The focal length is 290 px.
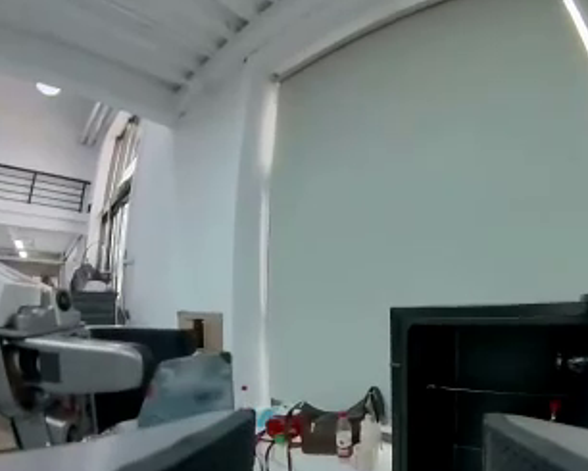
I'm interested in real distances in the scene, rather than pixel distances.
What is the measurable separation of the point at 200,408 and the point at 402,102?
177.5 centimetres

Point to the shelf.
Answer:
(465, 389)

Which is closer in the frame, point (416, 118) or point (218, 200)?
point (416, 118)

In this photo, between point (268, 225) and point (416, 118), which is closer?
point (416, 118)

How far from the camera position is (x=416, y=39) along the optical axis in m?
1.305

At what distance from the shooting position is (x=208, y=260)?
1.862m

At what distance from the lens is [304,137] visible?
1739 mm

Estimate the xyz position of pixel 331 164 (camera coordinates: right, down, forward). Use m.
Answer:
(0.189, -0.378, 1.532)

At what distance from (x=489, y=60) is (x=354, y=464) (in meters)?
1.804

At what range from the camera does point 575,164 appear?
0.718 metres

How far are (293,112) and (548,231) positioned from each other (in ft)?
5.285

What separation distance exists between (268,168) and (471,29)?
4.552 ft

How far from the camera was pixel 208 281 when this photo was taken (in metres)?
1.825

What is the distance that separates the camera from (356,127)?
1.464 metres

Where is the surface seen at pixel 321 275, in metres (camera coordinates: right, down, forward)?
(0.135, 0.199, 1.432)

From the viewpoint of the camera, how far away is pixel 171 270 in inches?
89.16

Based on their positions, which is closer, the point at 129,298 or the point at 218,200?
the point at 218,200

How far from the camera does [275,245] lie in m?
1.734
